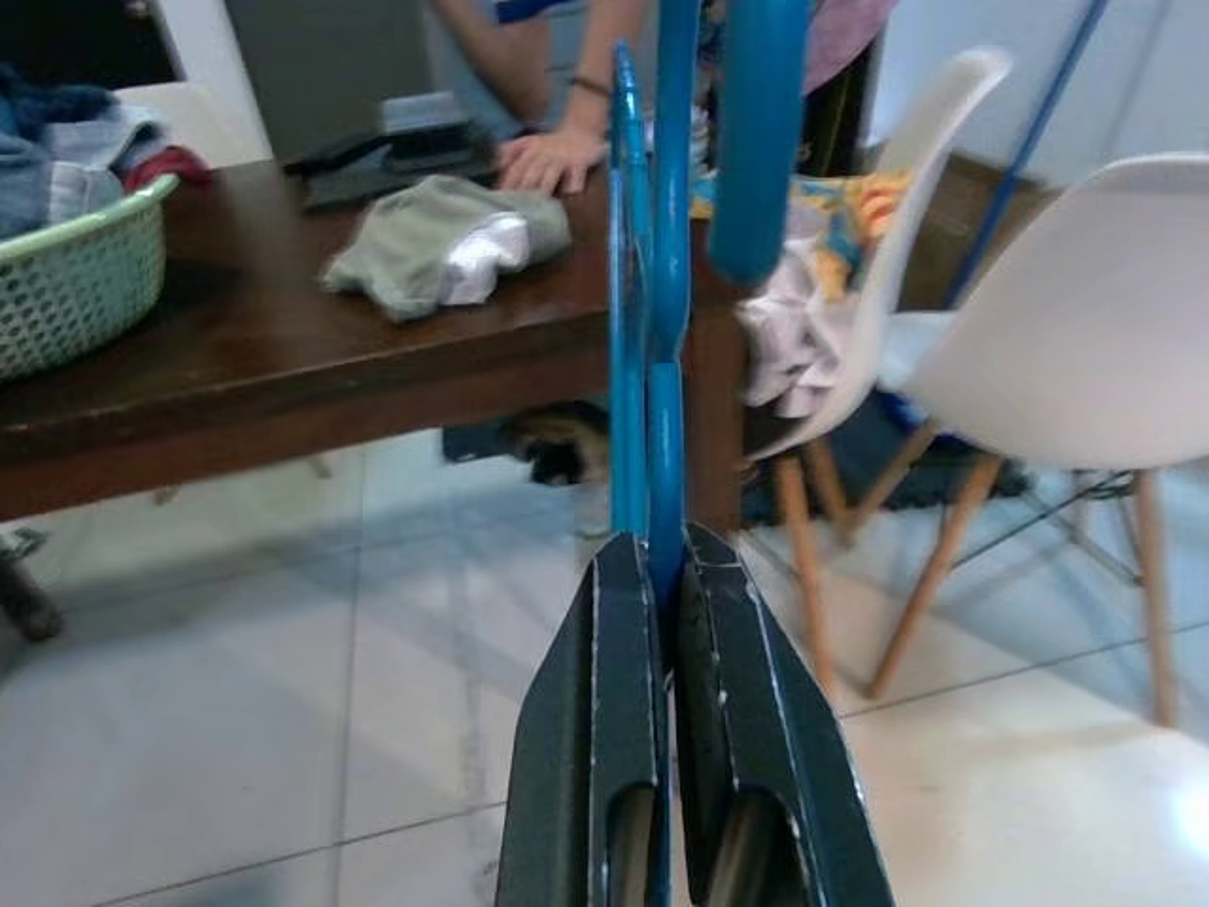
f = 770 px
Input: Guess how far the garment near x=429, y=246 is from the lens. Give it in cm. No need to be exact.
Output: 52 cm
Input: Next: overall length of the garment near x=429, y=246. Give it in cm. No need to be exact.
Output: 17 cm
